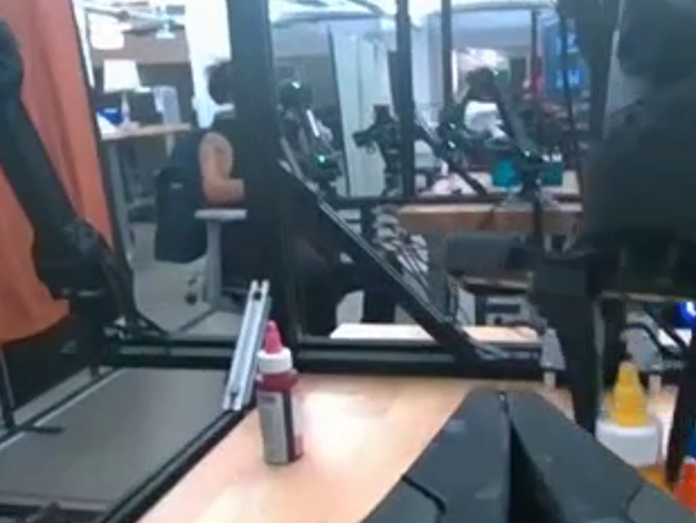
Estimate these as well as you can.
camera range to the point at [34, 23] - 298.2 centimetres.
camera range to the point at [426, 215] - 211.2 centimetres.
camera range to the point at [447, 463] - 7.6 centimetres.
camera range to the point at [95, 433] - 294.5 centimetres.
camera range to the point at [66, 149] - 318.5 centimetres.
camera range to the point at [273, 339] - 63.2 centimetres.
